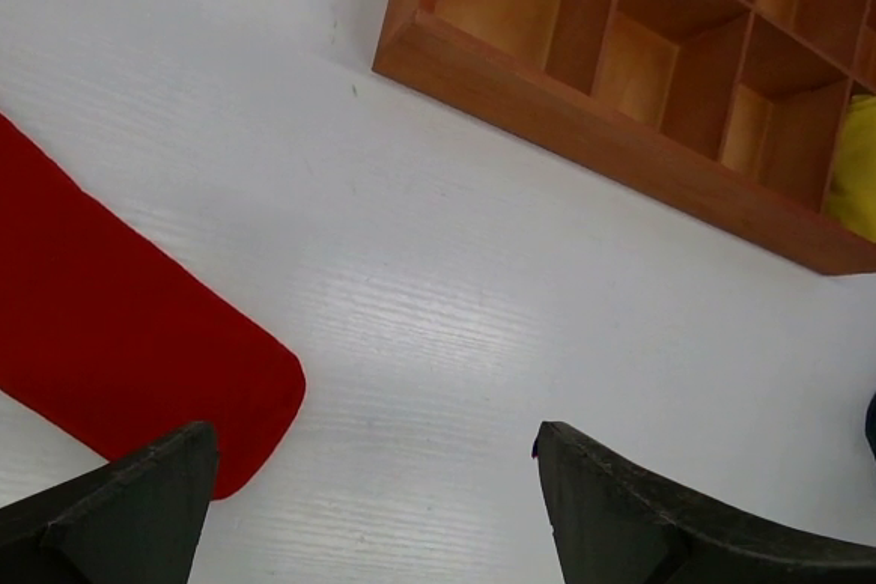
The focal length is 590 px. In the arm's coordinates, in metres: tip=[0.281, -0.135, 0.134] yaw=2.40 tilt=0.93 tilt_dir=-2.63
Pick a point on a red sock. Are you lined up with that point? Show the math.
Red sock: pixel (38, 286)
Spot straight below the gripper: (282, 402)
Error right in the picture ≈ -0.092 m
Error up in the picture ≈ 0.047 m
Picture right, in the arm's axes = (cos(yaw), sin(yaw)) = (cos(2.40), sin(2.40)) = (-0.737, 0.675)
Picture up, in the arm's axes = (-sin(yaw), cos(yaw)) = (-0.675, -0.737)
Move = error right × picture right + error up × picture up = -0.092 × (-0.737, 0.675) + 0.047 × (-0.675, -0.737) = (0.036, -0.097) m
Target = tip + move = (0.281, -0.135) + (0.036, -0.097) = (0.317, -0.232) m
Distance to move = √(0.036² + (-0.097)²) = 0.103 m
Lined up (within 0.02 m)? 0.103 ≥ 0.02, so no
